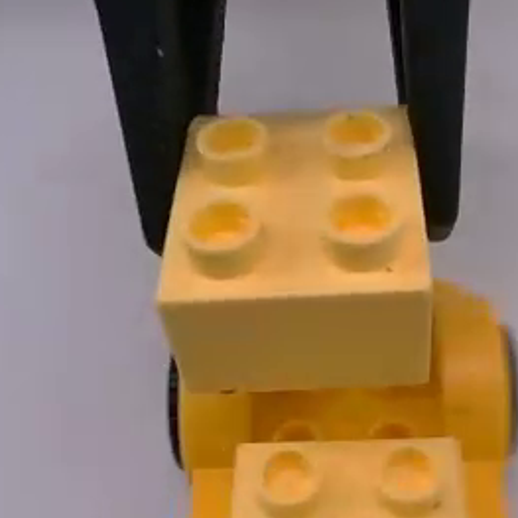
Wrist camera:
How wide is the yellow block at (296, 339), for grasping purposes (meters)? 0.032 m
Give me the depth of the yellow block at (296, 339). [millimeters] 94 mm
